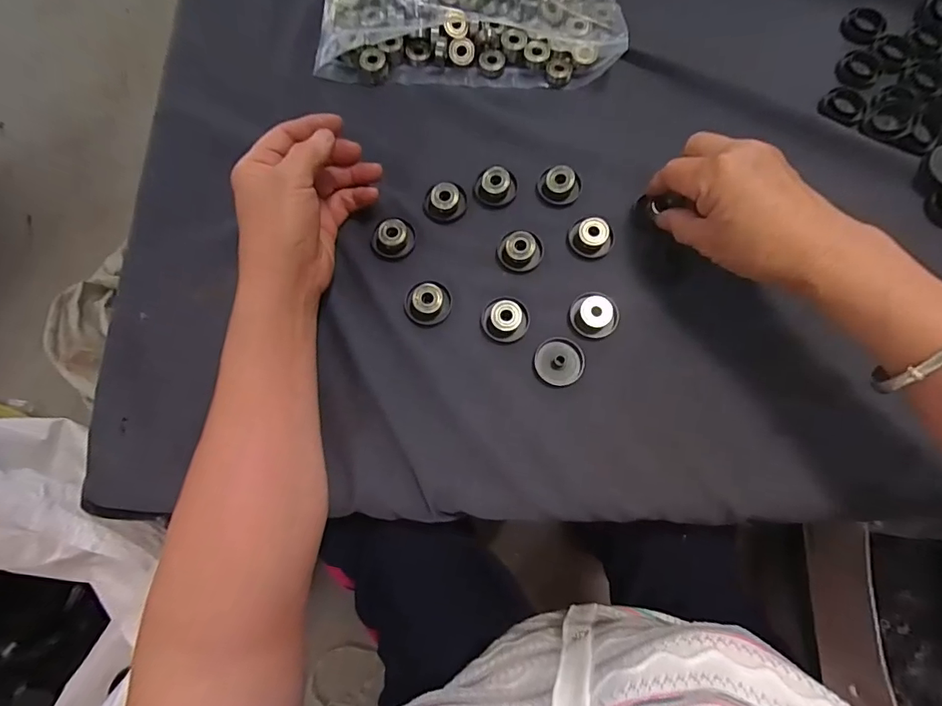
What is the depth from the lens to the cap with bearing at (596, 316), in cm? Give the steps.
Opposite edges: (569, 316), (618, 316)
Physical size across the view: about 3.5 cm
Size in the image = 618 - 569 = 49 px
Focal length: about 480 px
Distance from the camera = focal length * physical size / size in the image = 480 * 3.5 / 49 = 34.3 cm
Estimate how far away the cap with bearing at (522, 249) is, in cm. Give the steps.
Opposite edges: (496, 251), (542, 251)
Physical size across the view: about 3.4 cm
Size in the image = 542 - 496 = 46 px
Distance from the camera = focal length * physical size / size in the image = 480 * 3.4 / 46 = 35.5 cm
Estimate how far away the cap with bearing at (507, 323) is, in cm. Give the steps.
Opposite edges: (481, 320), (528, 320)
Physical size across the view: about 3.3 cm
Size in the image = 528 - 481 = 47 px
Distance from the camera = focal length * physical size / size in the image = 480 * 3.3 / 47 = 33.7 cm
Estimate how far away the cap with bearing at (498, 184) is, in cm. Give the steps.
Opposite edges: (474, 186), (517, 186)
Physical size across the view: about 3.3 cm
Size in the image = 517 - 474 = 43 px
Distance from the camera = focal length * physical size / size in the image = 480 * 3.3 / 43 = 36.8 cm
